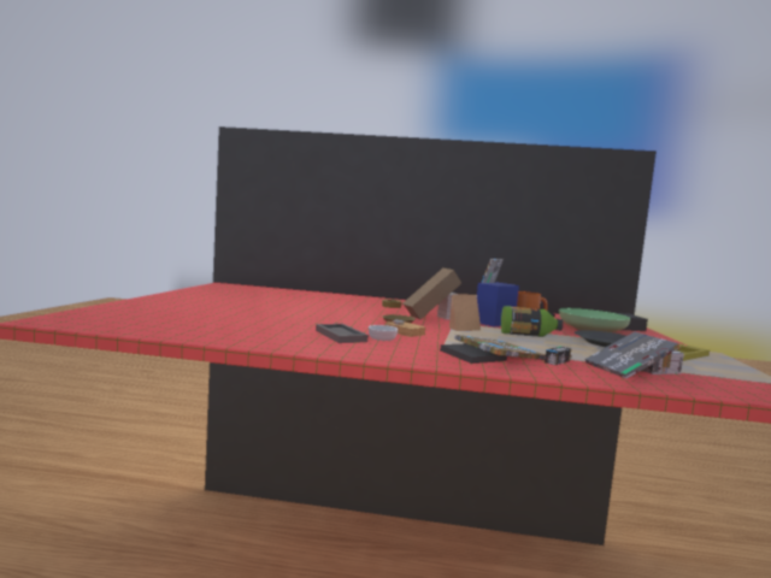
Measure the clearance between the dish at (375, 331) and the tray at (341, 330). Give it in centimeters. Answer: 2.0
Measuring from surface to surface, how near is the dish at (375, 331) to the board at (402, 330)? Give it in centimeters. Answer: 3.4
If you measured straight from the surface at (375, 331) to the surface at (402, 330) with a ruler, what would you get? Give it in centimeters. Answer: 9.7
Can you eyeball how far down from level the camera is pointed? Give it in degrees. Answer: 6
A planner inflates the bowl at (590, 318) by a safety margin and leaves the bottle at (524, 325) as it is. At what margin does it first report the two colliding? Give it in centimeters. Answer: 13.1
